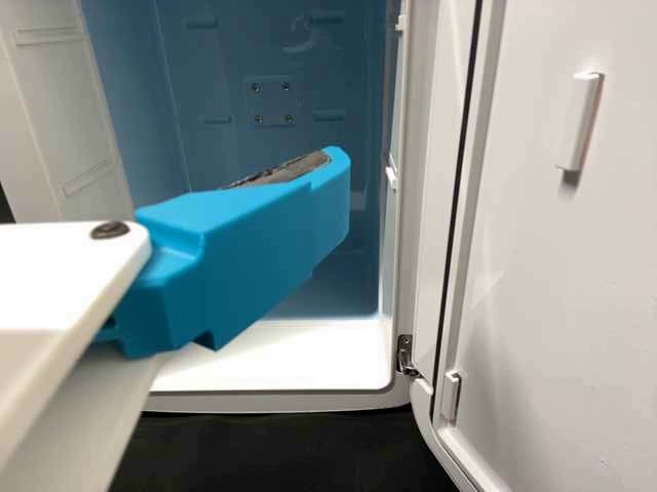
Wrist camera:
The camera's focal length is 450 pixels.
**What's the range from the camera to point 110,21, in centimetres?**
35.4 cm

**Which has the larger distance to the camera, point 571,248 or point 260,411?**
point 260,411

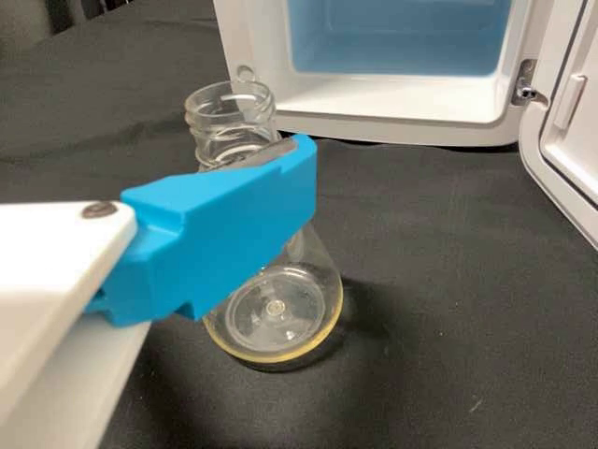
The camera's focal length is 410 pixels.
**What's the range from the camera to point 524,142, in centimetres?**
30.9 cm

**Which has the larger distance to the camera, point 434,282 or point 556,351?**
point 434,282

